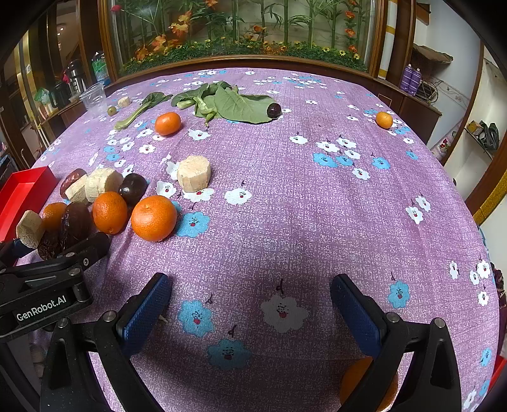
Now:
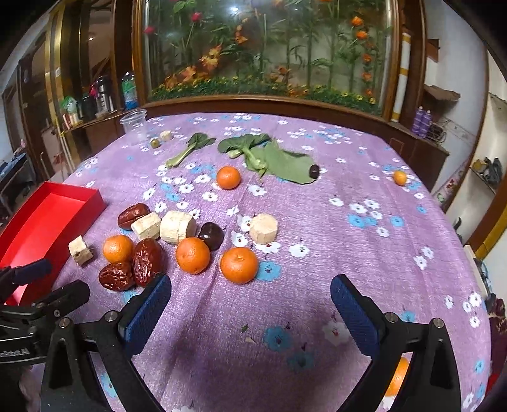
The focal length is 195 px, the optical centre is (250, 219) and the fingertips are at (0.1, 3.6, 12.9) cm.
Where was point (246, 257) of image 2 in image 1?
[155, 207]
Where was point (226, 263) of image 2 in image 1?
[133, 217]
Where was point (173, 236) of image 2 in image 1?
[94, 195]
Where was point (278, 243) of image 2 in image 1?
[212, 189]
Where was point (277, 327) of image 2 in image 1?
[196, 301]
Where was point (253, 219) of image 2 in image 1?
[180, 163]
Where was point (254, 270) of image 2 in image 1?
[170, 223]
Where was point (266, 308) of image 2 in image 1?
[184, 274]
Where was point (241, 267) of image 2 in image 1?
[149, 219]
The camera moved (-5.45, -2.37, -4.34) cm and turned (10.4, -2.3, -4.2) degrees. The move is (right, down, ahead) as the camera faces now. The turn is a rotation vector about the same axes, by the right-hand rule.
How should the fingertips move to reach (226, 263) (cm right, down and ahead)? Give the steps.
In image 1: (133, 217)
Lens distortion: too large to triangulate
Estimated depth ≈ 16.1 cm
Right of the camera ≈ -2.0 cm
Down from the camera ≈ 3.8 cm
Offset = (right, down, depth) - fingertips = (-2.0, 3.8, 16.1) - (0.1, 3.6, 12.9) = (-2.1, 0.2, 3.2) cm
Between the fingers? no
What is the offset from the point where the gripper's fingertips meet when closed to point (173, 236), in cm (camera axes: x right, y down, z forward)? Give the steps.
In image 1: (94, 195)
Lens distortion: too large to triangulate
Estimated depth ≈ 18.2 cm
Right of the camera ≈ -7.6 cm
Down from the camera ≈ 1.7 cm
Offset = (right, down, depth) - fingertips = (-7.6, 1.7, 18.2) - (0.1, 3.6, 12.9) = (-7.7, -1.9, 5.3) cm
Between the fingers? no
